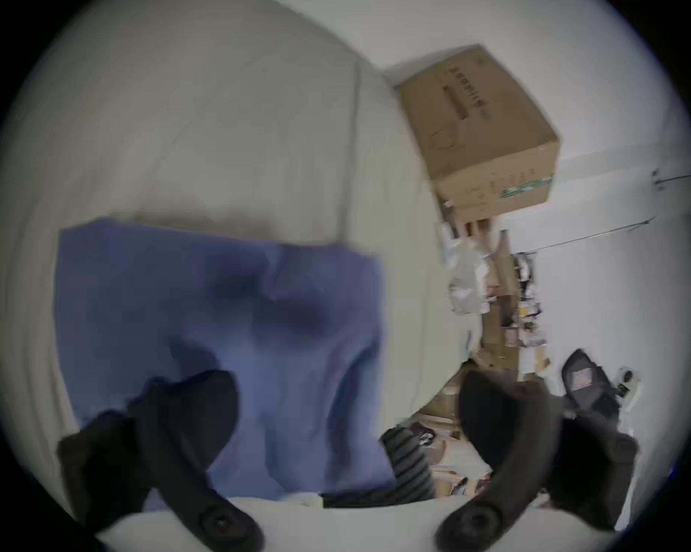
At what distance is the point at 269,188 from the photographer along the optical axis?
0.594ft

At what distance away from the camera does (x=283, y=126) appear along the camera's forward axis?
0.200 metres

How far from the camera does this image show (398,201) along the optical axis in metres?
0.395

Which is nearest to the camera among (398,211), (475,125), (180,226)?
(180,226)

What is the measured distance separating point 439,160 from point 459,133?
0.430ft

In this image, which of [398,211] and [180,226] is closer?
[180,226]

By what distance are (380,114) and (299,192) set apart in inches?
16.92

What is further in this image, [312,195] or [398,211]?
[398,211]

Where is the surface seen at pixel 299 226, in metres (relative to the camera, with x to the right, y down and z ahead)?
(-0.046, -0.049, 0.203)

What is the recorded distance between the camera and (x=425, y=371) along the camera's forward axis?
1.256ft

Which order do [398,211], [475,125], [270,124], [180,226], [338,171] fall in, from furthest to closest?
[475,125]
[398,211]
[338,171]
[270,124]
[180,226]

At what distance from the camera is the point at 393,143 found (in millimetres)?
454

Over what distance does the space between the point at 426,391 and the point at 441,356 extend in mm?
111

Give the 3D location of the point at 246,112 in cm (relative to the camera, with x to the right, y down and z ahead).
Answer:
(-10.6, -17.4, 16.4)

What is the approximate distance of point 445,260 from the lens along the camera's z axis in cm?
55.3

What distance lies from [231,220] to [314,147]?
0.153 metres

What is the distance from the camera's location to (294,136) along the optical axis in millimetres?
212

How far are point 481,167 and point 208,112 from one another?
2.369 ft

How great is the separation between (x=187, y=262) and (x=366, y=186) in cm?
27.4

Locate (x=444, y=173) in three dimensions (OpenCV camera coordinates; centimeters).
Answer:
(32.7, -34.0, 59.9)

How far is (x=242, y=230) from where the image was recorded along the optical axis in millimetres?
157

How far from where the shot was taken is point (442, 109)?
1.901 feet
